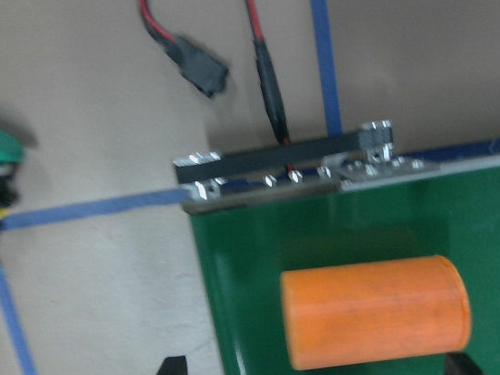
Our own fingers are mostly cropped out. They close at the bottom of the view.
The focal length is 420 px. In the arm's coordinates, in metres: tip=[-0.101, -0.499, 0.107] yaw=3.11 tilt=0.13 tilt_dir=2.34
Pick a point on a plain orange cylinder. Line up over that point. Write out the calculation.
Plain orange cylinder: pixel (395, 309)
Spot straight below the gripper: (299, 321)
Gap right in the picture ~ 0.045 m
Gap up in the picture ~ 0.003 m
Picture right, in the arm's axes = (cos(yaw), sin(yaw)) = (cos(3.11), sin(3.11)) = (-1.000, 0.032)
Picture up, in the arm's axes = (-sin(yaw), cos(yaw)) = (-0.032, -1.000)
Move = gap right * picture right + gap up * picture up = 0.045 * (-1.000, 0.032) + 0.003 * (-0.032, -1.000) = (-0.045, -0.002) m
Target = tip + move = (-0.101, -0.499) + (-0.045, -0.002) = (-0.146, -0.501) m
Distance to move = sqrt((-0.045)**2 + (-0.002)**2) = 0.045 m
Lined up before the move (within 0.02 m)? 0.045 >= 0.02, so no
